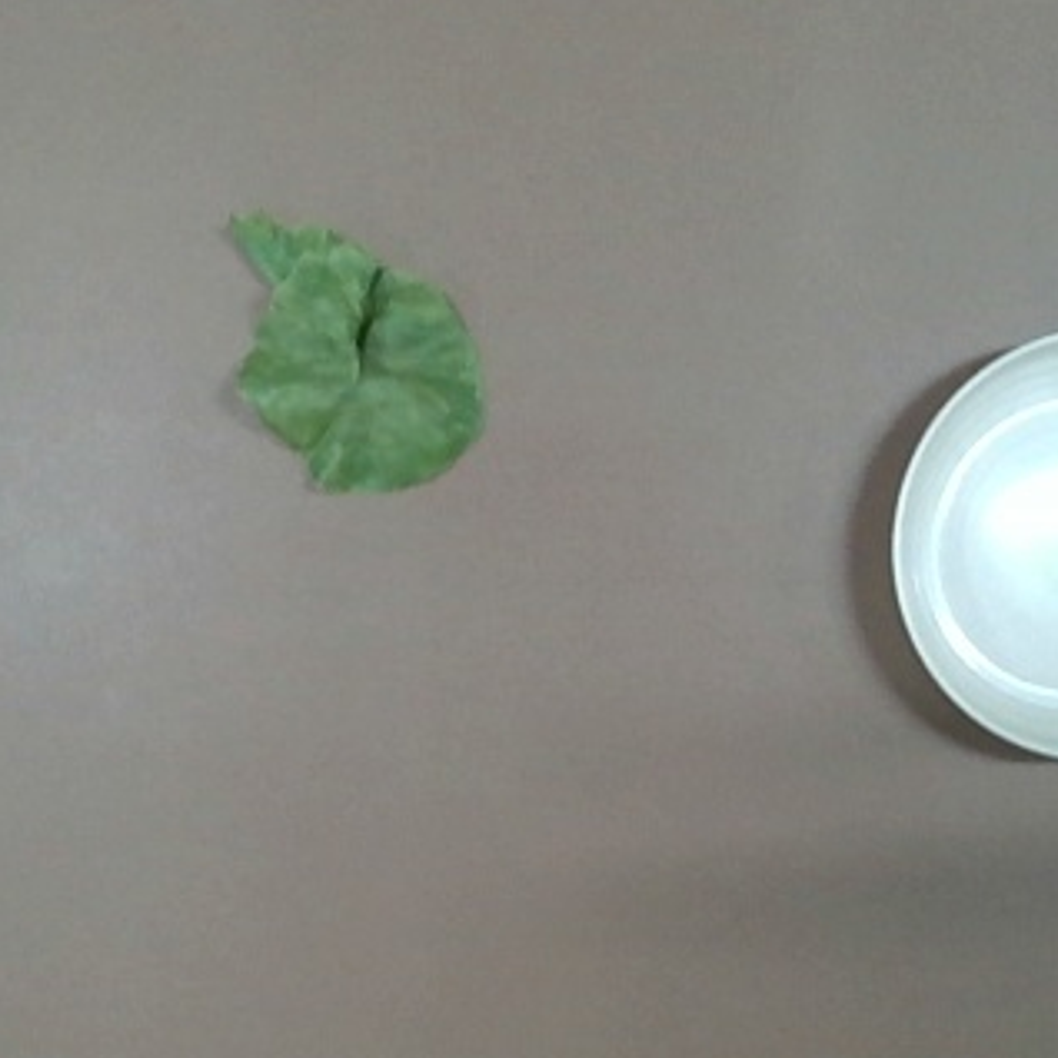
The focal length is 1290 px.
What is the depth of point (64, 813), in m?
0.601
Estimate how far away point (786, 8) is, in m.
0.593
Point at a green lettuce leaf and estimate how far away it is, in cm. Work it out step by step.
Location: (360, 370)
Edges: (355, 243), (366, 489)
Size in pixels = √((366 − 355)² + (489 − 243)²) = 246 px
Real size ≈ 11.1 cm
Depth = focal length × real size ÷ size in pixels = 1290 × 11.1 ÷ 246 = 58.2 cm
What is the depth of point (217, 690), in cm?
60.1
